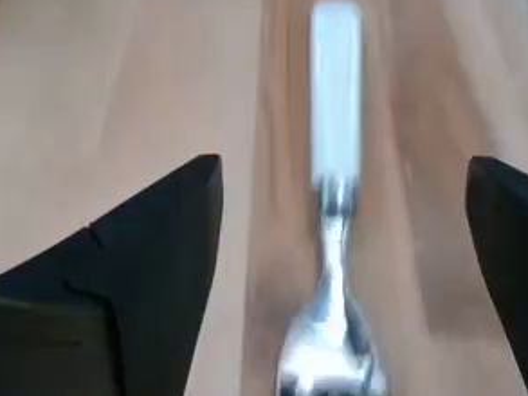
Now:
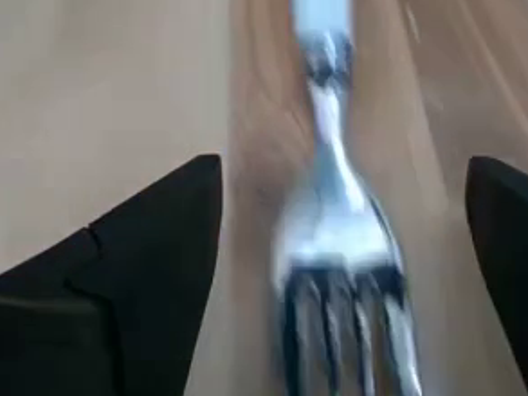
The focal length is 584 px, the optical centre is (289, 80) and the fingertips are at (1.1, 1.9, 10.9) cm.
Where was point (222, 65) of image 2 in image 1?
[246, 193]
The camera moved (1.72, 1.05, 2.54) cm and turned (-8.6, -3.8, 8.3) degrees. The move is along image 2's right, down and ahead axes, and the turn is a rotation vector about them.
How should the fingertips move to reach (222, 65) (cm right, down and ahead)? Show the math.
Match in image 1: (246, 193)
Lens distortion: small
Without the rotation = (246, 193) rotated by (8.6, 3.8, -8.3) degrees = (295, 106)
Shift in x = 295 - 222 = 73 px
Pixels from centre = 295 - 289 = 6 px
Depth = (focal length × move right - pixels from centre × move ahead) / shift = (584 × 1.72 - 6 × 2.54) / 73 = (1004.48 - 15.24) / 73 = 989.24 / 73 = 13.6 cm
Right of the camera = (x - centre x) × depth / focal length = (222 - 289) × 13.6 / 584 = -1.6 cm
Down from the camera = (y - centre y) × depth / focal length = (65 - 80) × 13.6 / 584 = -0.3 cm
Offset = (right, down, depth) - fingertips = (-1.6, -0.3, 13.6) - (1.1, 1.9, 10.9) = (-2.7, -2.2, 2.7) cm
Is that point where the fingertips would close? no
